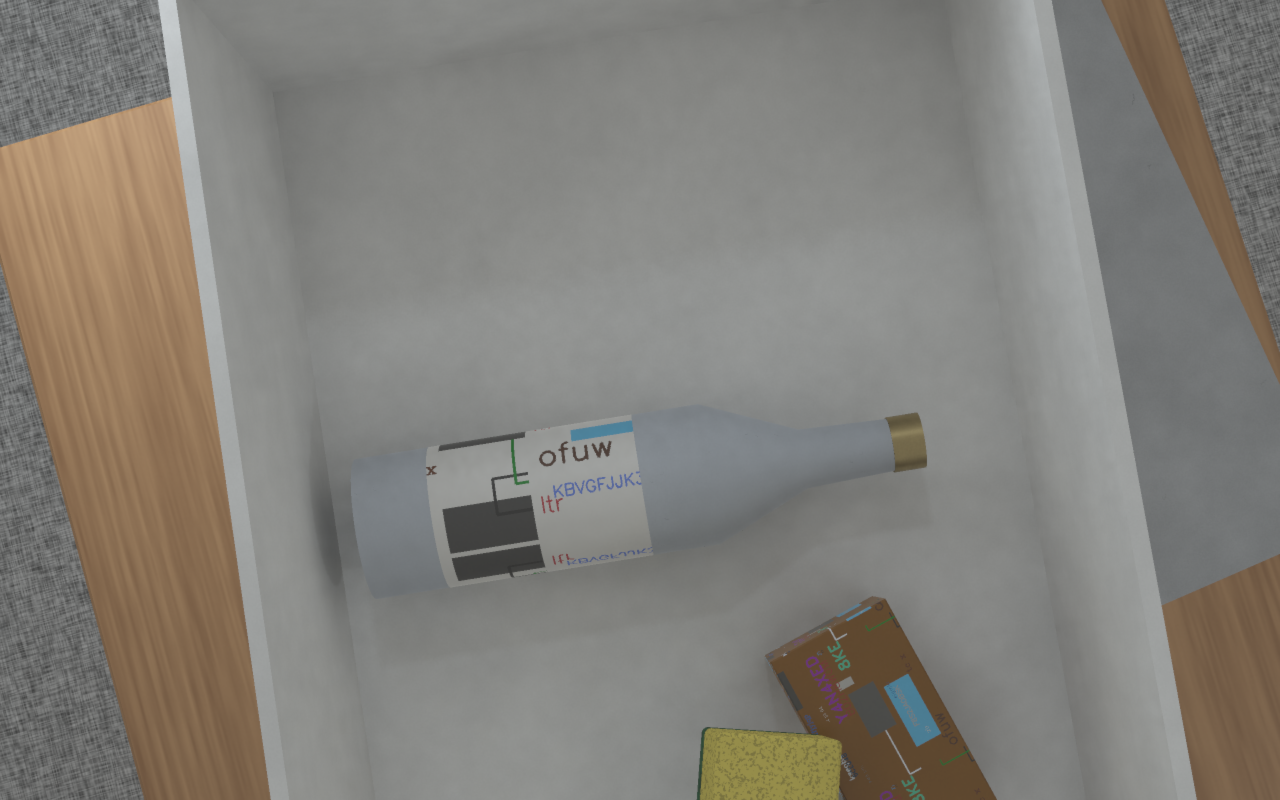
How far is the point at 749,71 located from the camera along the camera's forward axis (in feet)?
3.608

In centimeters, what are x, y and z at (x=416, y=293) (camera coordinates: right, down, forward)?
(-12.5, -6.0, 109.4)

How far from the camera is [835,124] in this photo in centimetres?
109.6

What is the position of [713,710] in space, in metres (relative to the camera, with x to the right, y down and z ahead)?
(0.040, 0.171, 1.071)

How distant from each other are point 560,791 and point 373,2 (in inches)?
17.07

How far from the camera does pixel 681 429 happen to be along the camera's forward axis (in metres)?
1.016

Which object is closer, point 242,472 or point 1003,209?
point 242,472

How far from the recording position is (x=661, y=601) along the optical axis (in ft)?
3.531

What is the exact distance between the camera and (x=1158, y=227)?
1.090 m

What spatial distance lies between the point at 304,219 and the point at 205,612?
227 millimetres

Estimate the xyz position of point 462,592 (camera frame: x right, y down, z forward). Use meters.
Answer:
(-0.098, 0.107, 1.079)

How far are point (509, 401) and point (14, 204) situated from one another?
0.304 metres

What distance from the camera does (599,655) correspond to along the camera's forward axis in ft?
3.525

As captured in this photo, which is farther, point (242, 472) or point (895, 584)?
point (895, 584)

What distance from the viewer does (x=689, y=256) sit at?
1092 mm

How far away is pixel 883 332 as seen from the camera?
1.086 metres

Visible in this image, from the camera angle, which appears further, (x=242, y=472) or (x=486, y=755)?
(x=486, y=755)

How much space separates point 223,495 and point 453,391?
0.463 feet

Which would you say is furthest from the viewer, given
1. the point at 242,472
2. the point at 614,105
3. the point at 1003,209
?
the point at 614,105

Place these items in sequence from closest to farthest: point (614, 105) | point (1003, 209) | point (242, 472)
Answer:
point (242, 472) < point (1003, 209) < point (614, 105)

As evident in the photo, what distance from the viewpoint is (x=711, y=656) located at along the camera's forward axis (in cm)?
107.3

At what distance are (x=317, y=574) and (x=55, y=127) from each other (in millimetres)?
885

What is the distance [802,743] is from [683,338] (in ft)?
0.813
